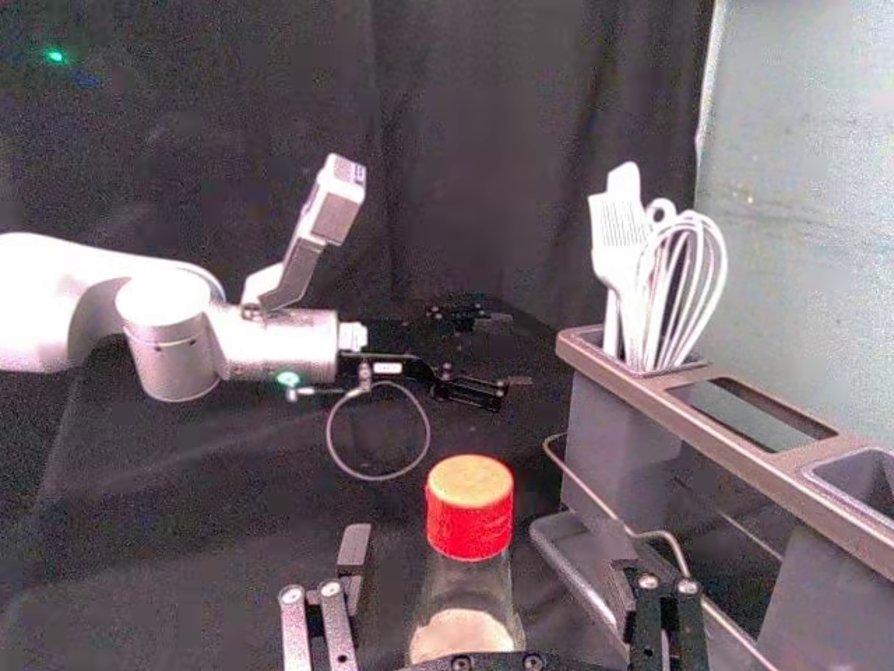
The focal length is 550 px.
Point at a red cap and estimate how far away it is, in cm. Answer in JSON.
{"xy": [470, 485], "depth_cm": 18.2}
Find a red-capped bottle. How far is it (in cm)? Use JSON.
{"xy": [467, 614], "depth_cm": 18.7}
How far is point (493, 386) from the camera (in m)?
0.417
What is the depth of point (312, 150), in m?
0.764
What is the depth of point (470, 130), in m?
0.822
